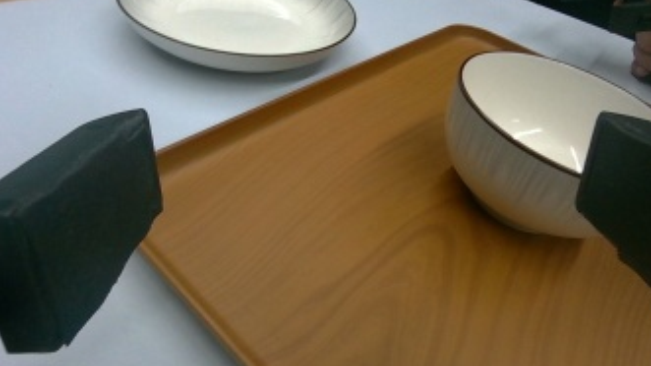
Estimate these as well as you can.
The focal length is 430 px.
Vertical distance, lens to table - 6 inches
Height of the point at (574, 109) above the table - 2 inches
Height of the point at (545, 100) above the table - 2 inches
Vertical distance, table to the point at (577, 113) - 2 inches
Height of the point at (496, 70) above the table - 2 inches
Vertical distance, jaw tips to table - 4 inches
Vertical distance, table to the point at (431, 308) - 0 inches
